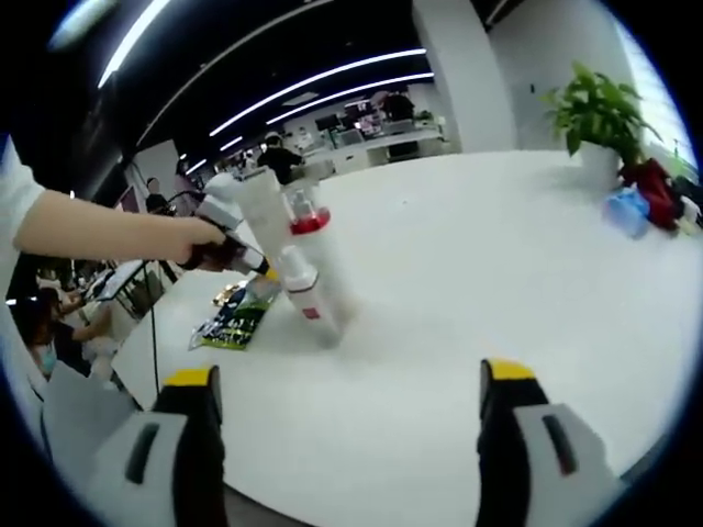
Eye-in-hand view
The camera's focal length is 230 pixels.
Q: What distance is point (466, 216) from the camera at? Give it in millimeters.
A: 393
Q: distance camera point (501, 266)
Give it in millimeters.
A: 258
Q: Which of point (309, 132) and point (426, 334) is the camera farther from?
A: point (309, 132)
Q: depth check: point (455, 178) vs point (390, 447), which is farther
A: point (455, 178)
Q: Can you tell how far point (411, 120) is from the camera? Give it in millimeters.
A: 3096
